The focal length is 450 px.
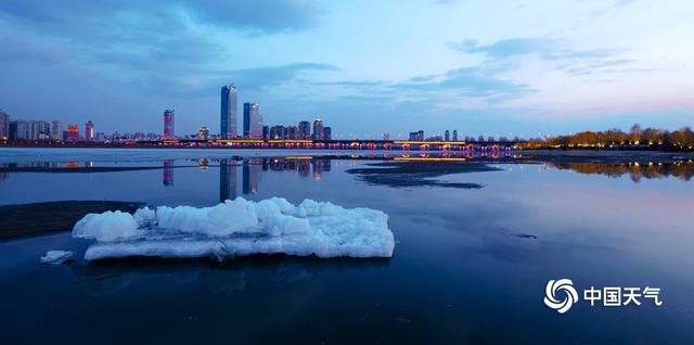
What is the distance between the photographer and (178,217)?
43.2 ft

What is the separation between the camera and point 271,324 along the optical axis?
8070mm

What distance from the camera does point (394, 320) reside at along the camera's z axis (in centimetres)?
825

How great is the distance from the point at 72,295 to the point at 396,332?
6.71 meters

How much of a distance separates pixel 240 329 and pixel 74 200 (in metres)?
18.2

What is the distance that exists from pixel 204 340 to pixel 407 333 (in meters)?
3.43

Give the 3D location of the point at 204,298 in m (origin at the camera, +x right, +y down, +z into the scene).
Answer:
(-2.95, 2.62, 9.25)

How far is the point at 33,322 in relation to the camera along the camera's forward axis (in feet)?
26.1

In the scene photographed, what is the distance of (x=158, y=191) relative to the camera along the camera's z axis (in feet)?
85.7

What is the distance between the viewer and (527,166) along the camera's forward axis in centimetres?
6219

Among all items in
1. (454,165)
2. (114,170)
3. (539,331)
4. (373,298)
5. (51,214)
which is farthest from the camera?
(454,165)

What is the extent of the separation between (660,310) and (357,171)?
38.4m

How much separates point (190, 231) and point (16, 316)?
4.98 metres

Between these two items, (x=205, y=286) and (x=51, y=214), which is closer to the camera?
(x=205, y=286)

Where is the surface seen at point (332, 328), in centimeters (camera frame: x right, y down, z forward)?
(-26, 275, 790)

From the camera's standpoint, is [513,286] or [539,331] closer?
[539,331]

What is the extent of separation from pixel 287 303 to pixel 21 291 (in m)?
5.69

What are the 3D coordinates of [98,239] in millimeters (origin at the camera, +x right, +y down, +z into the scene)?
(-6699, 1795, 12023)

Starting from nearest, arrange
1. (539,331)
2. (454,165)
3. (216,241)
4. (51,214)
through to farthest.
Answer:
(539,331) → (216,241) → (51,214) → (454,165)

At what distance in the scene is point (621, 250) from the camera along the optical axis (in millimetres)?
13289

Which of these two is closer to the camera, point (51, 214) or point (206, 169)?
point (51, 214)

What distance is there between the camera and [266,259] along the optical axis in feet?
39.3

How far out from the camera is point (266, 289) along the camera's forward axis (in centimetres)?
982
